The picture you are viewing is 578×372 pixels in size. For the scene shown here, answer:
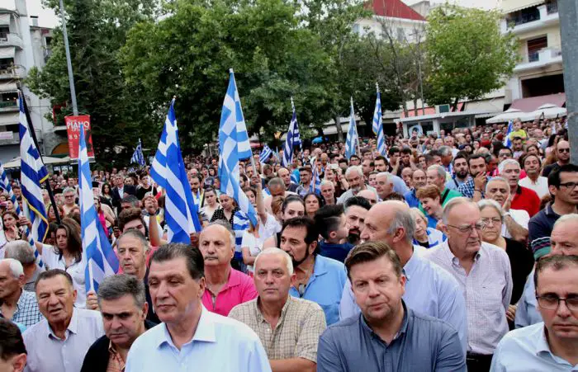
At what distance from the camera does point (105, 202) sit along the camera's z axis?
12086 millimetres

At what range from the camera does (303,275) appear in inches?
184

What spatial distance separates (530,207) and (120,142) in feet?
115

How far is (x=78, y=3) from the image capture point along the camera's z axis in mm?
37469

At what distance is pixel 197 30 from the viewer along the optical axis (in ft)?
100

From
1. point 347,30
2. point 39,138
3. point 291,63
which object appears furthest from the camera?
point 39,138

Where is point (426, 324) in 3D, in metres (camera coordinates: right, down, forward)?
(0.69, 0.69, 3.02)

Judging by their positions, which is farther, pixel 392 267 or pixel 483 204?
pixel 483 204

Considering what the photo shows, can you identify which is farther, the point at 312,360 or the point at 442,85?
the point at 442,85

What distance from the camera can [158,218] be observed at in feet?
32.1

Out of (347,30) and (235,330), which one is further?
(347,30)

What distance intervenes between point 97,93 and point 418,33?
23.2m

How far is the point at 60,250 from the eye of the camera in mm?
6789

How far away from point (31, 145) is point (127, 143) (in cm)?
3236

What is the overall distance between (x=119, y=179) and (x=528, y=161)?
1096cm

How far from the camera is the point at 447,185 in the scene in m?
8.89

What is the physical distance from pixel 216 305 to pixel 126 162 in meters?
37.0

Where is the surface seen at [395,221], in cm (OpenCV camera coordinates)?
(68, 23, 384)

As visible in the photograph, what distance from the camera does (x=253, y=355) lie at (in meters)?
2.83

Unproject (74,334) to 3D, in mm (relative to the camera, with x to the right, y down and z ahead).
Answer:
(-1510, 1047, 4250)

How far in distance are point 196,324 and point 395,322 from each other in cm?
99

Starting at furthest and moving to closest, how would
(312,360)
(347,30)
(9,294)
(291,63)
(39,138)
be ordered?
1. (39,138)
2. (347,30)
3. (291,63)
4. (9,294)
5. (312,360)

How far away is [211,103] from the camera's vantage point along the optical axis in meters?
32.1
